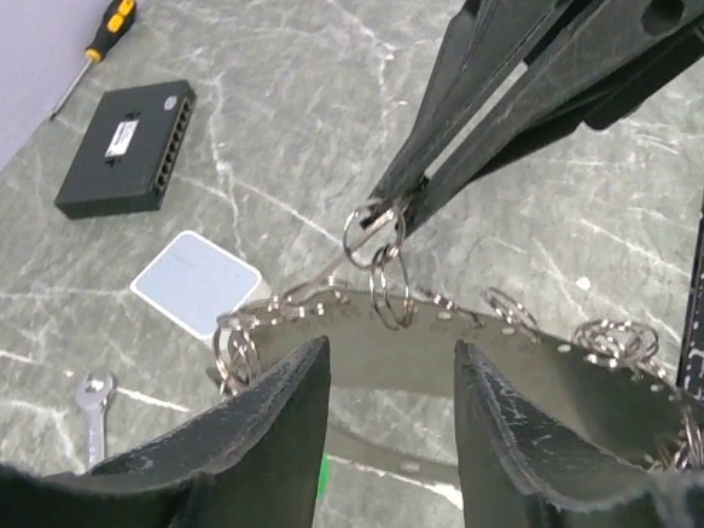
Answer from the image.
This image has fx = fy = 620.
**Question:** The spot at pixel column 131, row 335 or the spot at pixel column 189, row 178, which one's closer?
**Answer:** the spot at pixel column 131, row 335

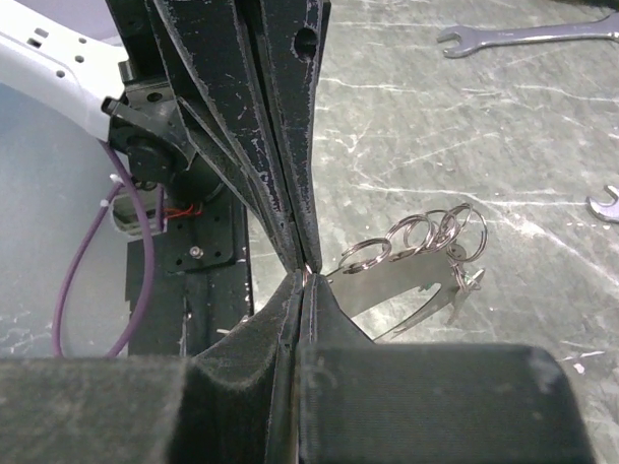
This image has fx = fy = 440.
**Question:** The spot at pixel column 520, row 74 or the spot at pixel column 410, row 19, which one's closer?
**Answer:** the spot at pixel column 520, row 74

